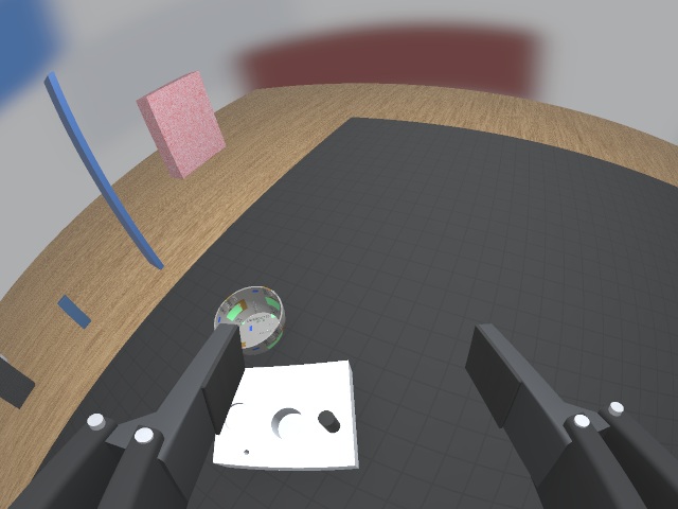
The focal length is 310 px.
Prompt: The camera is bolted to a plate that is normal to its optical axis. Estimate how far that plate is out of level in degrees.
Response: 45 degrees

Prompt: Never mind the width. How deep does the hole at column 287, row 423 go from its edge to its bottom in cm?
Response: 2.4 centimeters

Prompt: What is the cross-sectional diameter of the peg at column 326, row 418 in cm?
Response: 1.6 centimeters

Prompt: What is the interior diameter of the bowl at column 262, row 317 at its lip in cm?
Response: 9.8 centimeters

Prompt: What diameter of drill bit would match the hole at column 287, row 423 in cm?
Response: 3.9 centimeters

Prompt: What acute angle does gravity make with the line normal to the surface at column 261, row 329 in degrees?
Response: 0 degrees

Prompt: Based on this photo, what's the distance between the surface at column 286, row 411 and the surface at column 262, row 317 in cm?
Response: 16.1 centimeters

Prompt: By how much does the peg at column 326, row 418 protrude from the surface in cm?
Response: 3.7 centimeters

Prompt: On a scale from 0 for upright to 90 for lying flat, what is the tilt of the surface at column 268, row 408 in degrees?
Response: 90 degrees

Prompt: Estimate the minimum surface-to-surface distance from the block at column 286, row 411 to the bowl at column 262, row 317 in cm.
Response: 2.1 centimeters

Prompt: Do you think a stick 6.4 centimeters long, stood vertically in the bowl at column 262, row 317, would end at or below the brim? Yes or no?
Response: no

